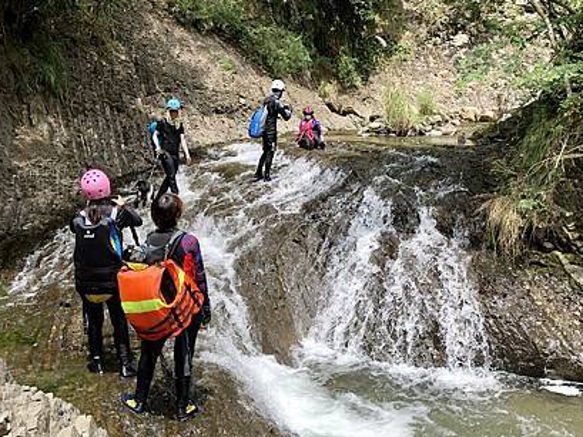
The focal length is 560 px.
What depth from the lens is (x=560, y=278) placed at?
6.65 m

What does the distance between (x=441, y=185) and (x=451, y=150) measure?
288cm

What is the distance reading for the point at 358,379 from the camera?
6067mm

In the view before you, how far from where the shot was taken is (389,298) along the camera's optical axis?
710 cm

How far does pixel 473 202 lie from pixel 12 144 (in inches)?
285

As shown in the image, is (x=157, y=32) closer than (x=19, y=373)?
No

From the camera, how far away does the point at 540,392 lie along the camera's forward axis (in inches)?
230

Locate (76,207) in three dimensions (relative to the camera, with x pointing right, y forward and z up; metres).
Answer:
(-3.63, 9.65, 0.20)

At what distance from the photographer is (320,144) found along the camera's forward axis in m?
11.1

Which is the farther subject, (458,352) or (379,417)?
(458,352)

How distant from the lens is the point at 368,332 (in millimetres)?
6864

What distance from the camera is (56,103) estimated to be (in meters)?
10.1

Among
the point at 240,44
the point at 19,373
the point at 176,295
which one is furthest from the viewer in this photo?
the point at 240,44

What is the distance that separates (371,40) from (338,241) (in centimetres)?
1502

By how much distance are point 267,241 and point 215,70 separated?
8.25 meters

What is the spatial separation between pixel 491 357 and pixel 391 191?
3.02 meters

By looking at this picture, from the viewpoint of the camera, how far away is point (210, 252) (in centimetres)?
801

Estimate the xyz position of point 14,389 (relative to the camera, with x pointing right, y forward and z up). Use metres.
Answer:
(-1.63, 3.43, -1.00)

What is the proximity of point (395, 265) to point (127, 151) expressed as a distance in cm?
651

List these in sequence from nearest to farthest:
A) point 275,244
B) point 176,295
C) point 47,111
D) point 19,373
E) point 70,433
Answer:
point 70,433, point 176,295, point 19,373, point 275,244, point 47,111

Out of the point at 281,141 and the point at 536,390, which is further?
the point at 281,141

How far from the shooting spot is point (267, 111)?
8.66 meters

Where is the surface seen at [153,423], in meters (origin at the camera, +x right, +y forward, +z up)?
(-1.02, 4.29, -1.52)
